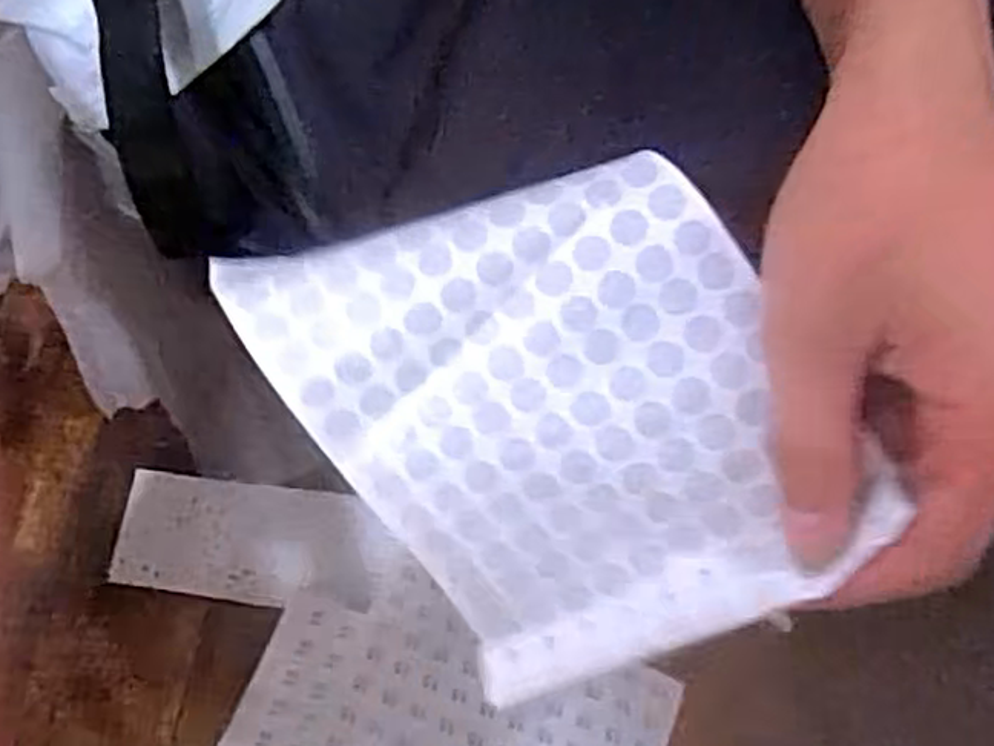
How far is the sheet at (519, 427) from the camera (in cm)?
28.0
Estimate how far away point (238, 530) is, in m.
0.407
